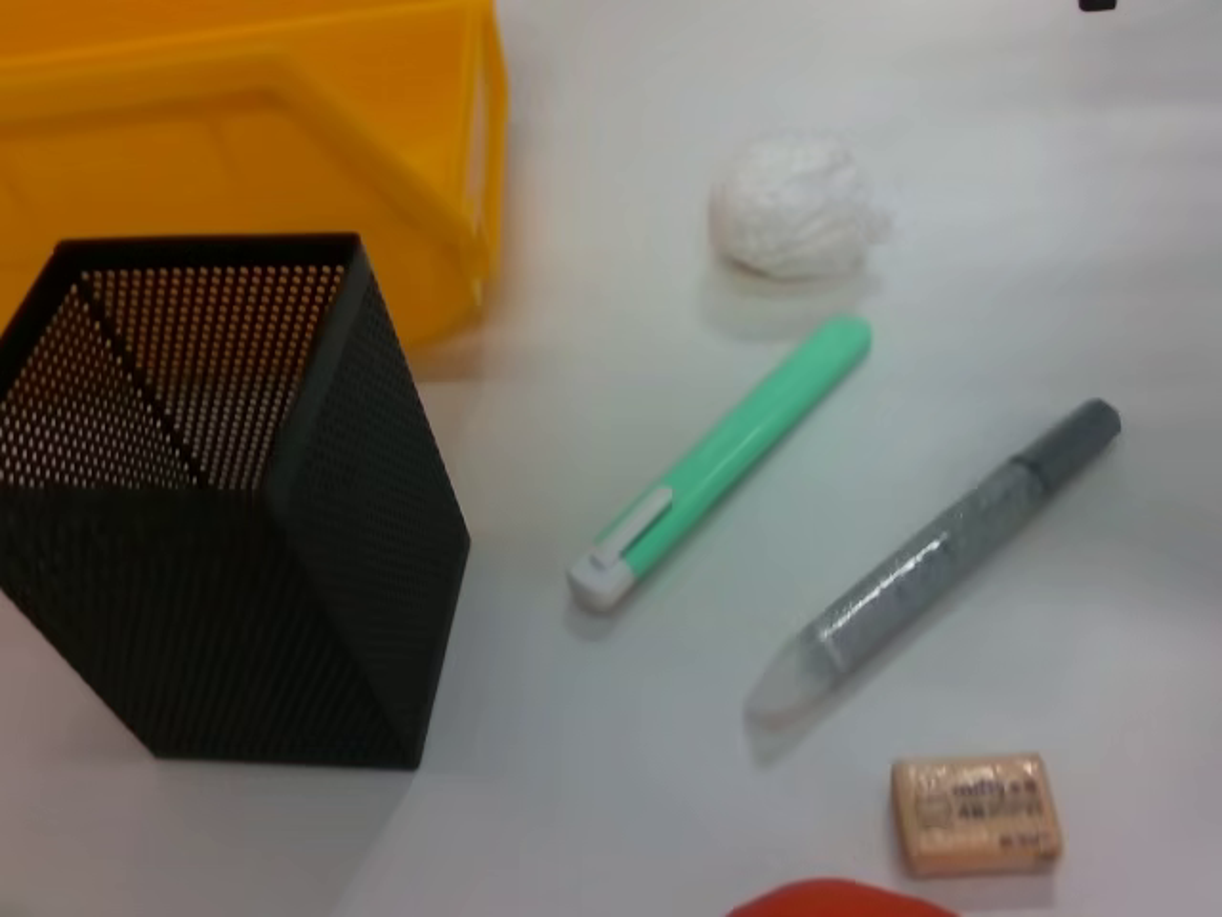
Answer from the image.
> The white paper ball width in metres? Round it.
0.05
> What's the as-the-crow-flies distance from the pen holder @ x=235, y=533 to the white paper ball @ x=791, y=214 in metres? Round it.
0.22
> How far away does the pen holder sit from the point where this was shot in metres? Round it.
0.22
